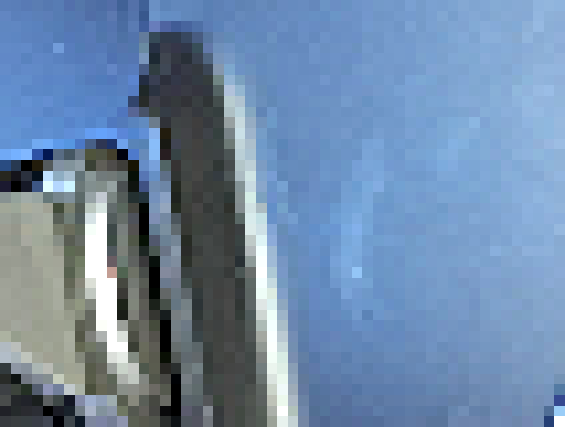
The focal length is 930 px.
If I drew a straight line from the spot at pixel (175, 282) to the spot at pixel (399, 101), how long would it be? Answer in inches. 4.9
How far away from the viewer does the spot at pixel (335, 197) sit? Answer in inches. 16.6
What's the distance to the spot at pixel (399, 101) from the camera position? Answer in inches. 16.7
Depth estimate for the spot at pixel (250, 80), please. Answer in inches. 17.2
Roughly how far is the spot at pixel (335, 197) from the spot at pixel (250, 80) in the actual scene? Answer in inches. 2.7
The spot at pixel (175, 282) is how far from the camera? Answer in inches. 16.3
